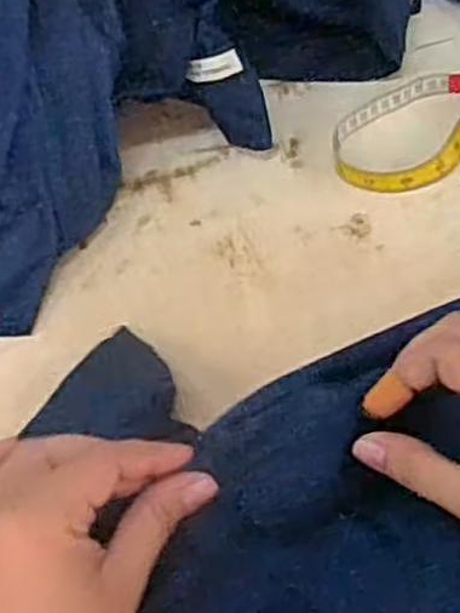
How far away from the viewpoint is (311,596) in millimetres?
362

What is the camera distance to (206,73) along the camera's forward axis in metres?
0.563

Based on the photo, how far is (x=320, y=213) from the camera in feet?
1.850

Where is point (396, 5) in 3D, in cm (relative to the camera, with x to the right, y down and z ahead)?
(12.3, -22.3, 62.6)

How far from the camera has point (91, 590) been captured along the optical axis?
0.312 meters

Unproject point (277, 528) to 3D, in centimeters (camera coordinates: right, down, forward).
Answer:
(2.1, 9.4, 37.3)

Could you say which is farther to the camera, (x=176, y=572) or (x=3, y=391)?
(x=3, y=391)

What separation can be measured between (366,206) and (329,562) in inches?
10.38

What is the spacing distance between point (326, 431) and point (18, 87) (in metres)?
0.321

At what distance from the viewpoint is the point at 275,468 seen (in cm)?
38.2

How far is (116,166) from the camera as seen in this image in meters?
0.587

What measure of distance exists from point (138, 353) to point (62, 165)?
0.488 ft

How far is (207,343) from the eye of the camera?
512 millimetres

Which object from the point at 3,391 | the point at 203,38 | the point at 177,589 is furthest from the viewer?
the point at 203,38

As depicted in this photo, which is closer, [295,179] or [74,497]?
[74,497]

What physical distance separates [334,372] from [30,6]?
1.064 feet

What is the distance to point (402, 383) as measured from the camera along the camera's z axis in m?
0.357

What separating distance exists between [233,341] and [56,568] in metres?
0.228

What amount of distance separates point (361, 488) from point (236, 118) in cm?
31.1

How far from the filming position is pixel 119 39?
0.574 meters

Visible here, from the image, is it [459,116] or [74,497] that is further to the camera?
[459,116]

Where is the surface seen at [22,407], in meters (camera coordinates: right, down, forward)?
(-0.112, 0.055, 0.499)

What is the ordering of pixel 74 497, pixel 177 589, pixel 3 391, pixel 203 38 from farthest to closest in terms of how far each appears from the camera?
1. pixel 203 38
2. pixel 3 391
3. pixel 177 589
4. pixel 74 497
